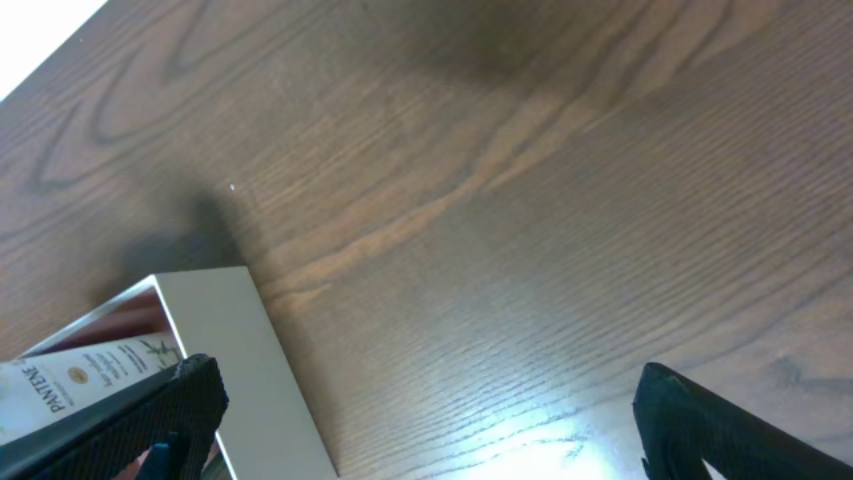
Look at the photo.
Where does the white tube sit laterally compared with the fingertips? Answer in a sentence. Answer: The TCP must translate sideways to align with the white tube, by 20 centimeters to the left.
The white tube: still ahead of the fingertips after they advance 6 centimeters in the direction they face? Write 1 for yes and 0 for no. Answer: 1
